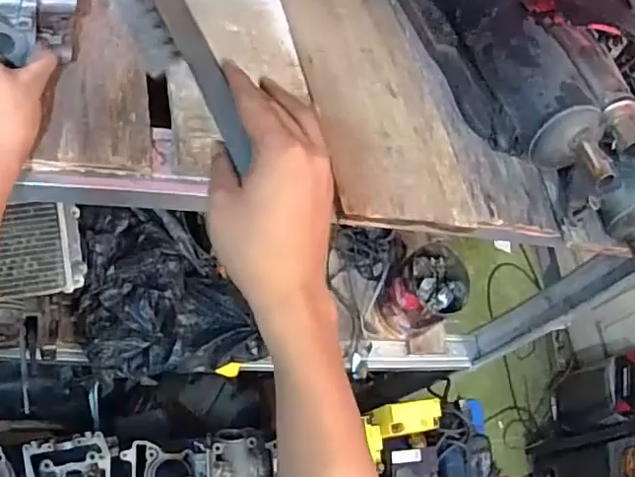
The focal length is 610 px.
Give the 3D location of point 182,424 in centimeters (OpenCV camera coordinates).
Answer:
(-28.9, 41.5, 128.9)

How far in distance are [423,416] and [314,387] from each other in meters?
0.792

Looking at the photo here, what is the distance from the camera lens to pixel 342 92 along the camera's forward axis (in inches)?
26.23

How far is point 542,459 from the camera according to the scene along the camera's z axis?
1.843m

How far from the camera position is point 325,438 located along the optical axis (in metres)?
0.366

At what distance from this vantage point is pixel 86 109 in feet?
1.710

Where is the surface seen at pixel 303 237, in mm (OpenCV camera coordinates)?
(-8, -1, 361)

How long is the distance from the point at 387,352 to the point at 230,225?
92.0 cm

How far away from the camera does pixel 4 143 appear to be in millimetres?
397

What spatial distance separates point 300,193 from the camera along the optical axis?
0.358 metres

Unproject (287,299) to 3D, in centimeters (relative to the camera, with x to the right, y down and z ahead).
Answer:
(-1.8, 3.5, 35.8)

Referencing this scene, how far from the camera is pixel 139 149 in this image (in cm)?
52.1

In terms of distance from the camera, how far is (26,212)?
760 mm

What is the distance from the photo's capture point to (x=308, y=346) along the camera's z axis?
0.365 m
